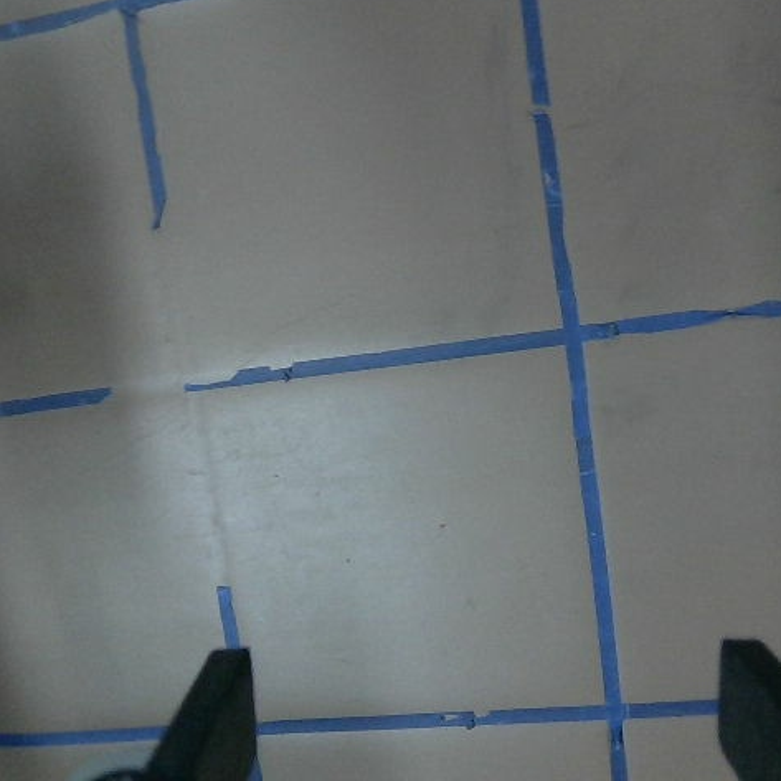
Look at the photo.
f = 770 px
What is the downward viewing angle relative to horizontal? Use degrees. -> approx. 77 deg
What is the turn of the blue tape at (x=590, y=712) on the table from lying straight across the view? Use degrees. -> approx. 7 deg
